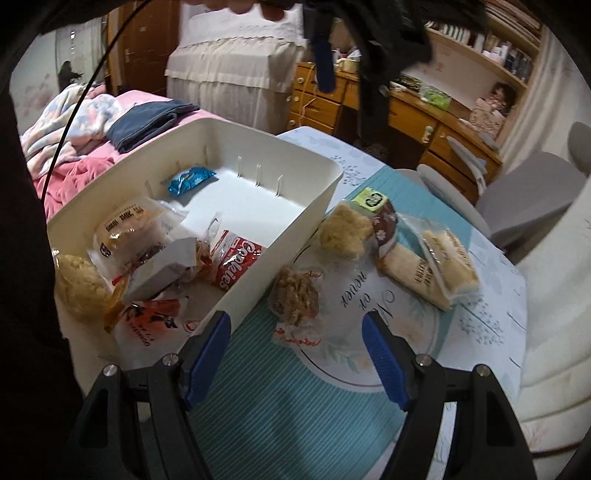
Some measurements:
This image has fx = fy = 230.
- Compute the depth of the spot at [343, 397] in camera coordinates. In mm, please. No need to be exact. Answer in a sentence.
- The range from the camera to the spot at [343, 397] is 182 millimetres.
- Compute the depth of the spot at [340, 93] in camera coordinates. In mm, please. No need to be exact. Answer in a sentence.
- The range from the camera to the spot at [340, 93] is 945 millimetres.
- Compute the depth of the spot at [327, 152] in camera coordinates. In mm, please. No need to be exact. Answer in a sentence.
- The range from the camera to the spot at [327, 152] is 419 millimetres.
- Compute the depth of the spot at [170, 94] in camera coordinates. In mm, please. No need to be exact. Answer in a sentence.
- The range from the camera to the spot at [170, 94] is 1600 millimetres.
- Compute the depth of the spot at [335, 215] in camera coordinates. In mm, please. No need to be exact. Answer in a sentence.
- The range from the camera to the spot at [335, 215] is 271 millimetres.
- Compute the depth of the spot at [193, 358] in camera coordinates. In mm, please. No need to be exact. Answer in a sentence.
- The range from the camera to the spot at [193, 358] is 74 millimetres.
- Find the distance between the spot at [324, 122] and the camera. In mm, please. No need to be exact. Answer in a sentence.
- Along the camera's viewing axis, the spot at [324, 122] is 1120 millimetres out.
